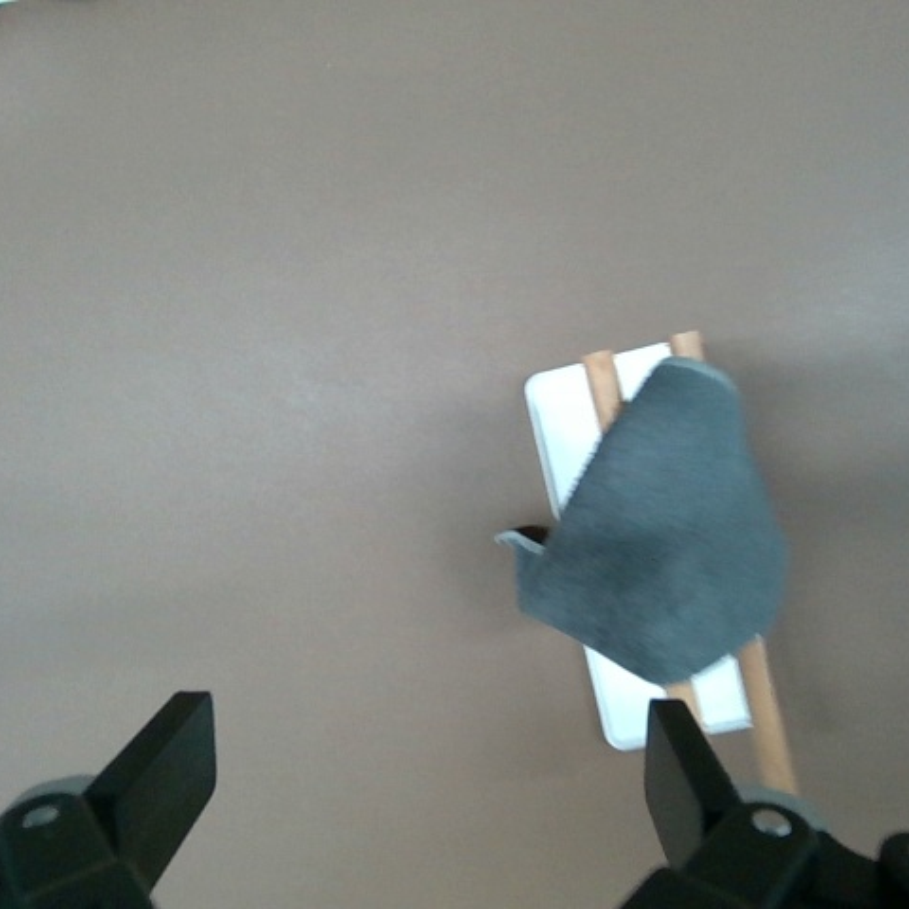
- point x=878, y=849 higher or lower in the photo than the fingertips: Lower.
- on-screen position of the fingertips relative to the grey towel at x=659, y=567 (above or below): Below.
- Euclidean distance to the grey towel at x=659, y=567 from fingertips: 18 centimetres.
